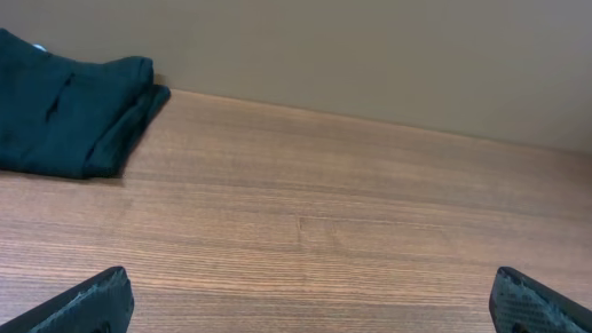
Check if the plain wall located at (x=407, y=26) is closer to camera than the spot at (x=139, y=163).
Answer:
no
